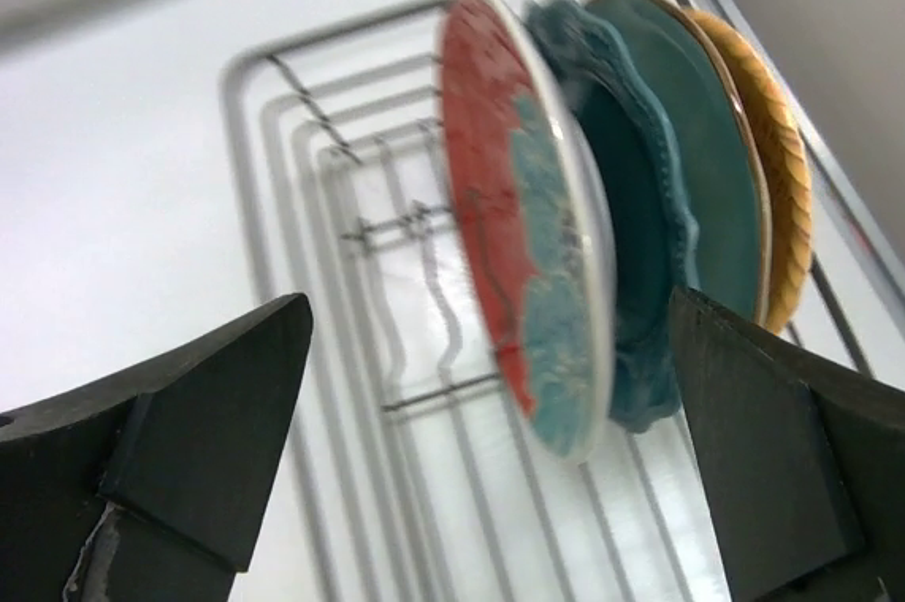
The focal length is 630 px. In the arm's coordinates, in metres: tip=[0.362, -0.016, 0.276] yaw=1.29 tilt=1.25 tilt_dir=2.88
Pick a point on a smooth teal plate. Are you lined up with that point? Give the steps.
Smooth teal plate: pixel (706, 127)
Going straight down, the gripper lands at: (524, 398)
Offset right in the picture ≈ 0.071 m
Offset up in the picture ≈ 0.075 m
Picture right, in the arm's axes = (cos(yaw), sin(yaw)) = (cos(1.29), sin(1.29)) = (0.277, 0.961)
Picture up, in the arm's axes = (-sin(yaw), cos(yaw)) = (-0.961, 0.277)
Move = offset right × picture right + offset up × picture up = 0.071 × (0.277, 0.961) + 0.075 × (-0.961, 0.277) = (-0.052, 0.089) m
Target = tip + move = (0.362, -0.016) + (-0.052, 0.089) = (0.310, 0.073) m
Distance to move = √((-0.052)² + 0.089²) = 0.103 m
Lined up (within 0.02 m)? 0.103 ≥ 0.02, so no
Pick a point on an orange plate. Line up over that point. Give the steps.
Orange plate: pixel (782, 206)
Going straight down, the gripper lands at: (524, 398)
Offset right in the picture ≈ 0.106 m
Offset up in the picture ≈ 0.058 m
Picture right, in the arm's axes = (cos(yaw), sin(yaw)) = (cos(1.29), sin(1.29)) = (0.277, 0.961)
Picture up, in the arm's axes = (-sin(yaw), cos(yaw)) = (-0.961, 0.277)
Move = offset right × picture right + offset up × picture up = 0.106 × (0.277, 0.961) + 0.058 × (-0.961, 0.277) = (-0.026, 0.118) m
Target = tip + move = (0.362, -0.016) + (-0.026, 0.118) = (0.336, 0.102) m
Distance to move = √((-0.026)² + 0.118²) = 0.121 m
Already lined up (within 0.02 m)? 0.121 ≥ 0.02, so no
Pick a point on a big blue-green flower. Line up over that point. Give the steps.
Big blue-green flower: pixel (558, 333)
Going straight down, the gripper lands at: (524, 398)
Offset right in the picture ≈ 0.018 m
Offset up in the picture ≈ 0.023 m
Picture right, in the arm's axes = (cos(yaw), sin(yaw)) = (cos(1.29), sin(1.29)) = (0.277, 0.961)
Picture up, in the arm's axes = (-sin(yaw), cos(yaw)) = (-0.961, 0.277)
Move = offset right × picture right + offset up × picture up = 0.018 × (0.277, 0.961) + 0.023 × (-0.961, 0.277) = (-0.017, 0.024) m
Target = tip + move = (0.362, -0.016) + (-0.017, 0.024) = (0.345, 0.008) m
Distance to move = √((-0.017)² + 0.024²) = 0.029 m
Already lined up (within 0.02 m)? 0.029 ≥ 0.02, so no
